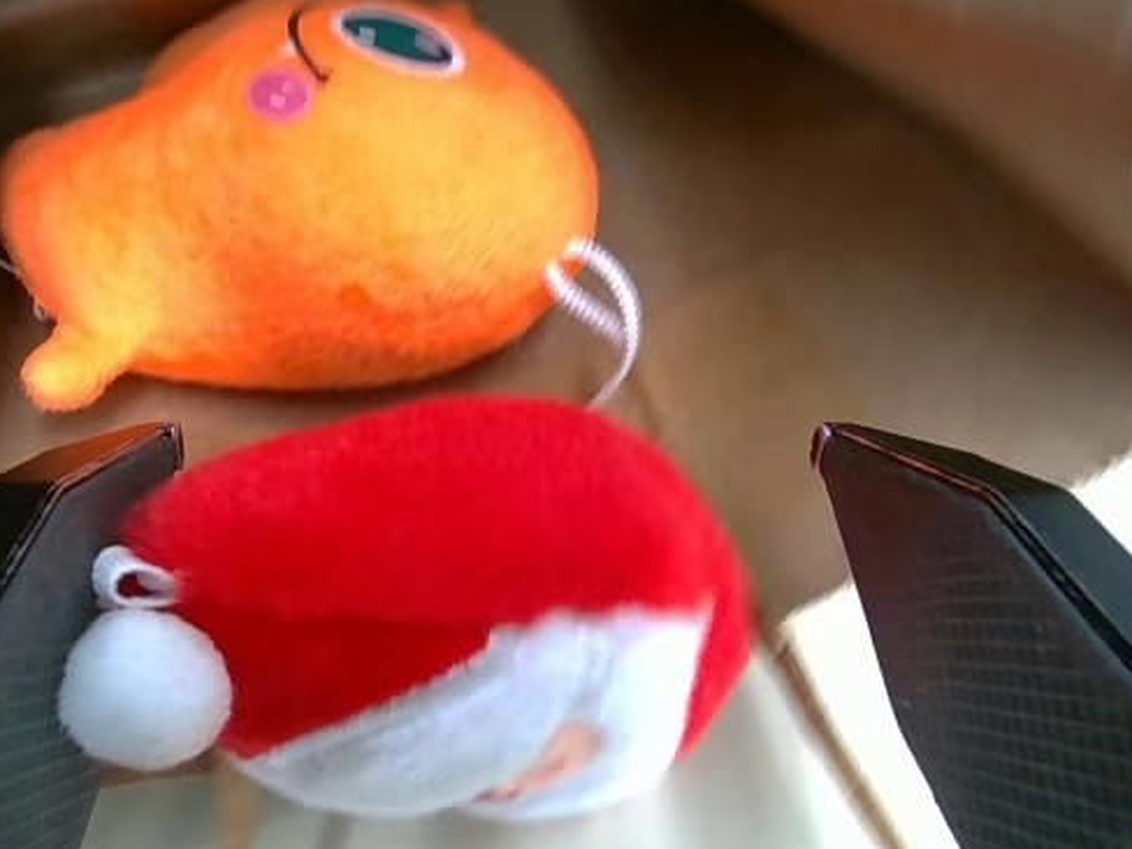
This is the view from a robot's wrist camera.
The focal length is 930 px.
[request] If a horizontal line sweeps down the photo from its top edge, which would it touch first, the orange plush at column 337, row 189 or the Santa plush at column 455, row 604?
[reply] the orange plush
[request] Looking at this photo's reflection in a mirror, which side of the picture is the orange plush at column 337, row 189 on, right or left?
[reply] right
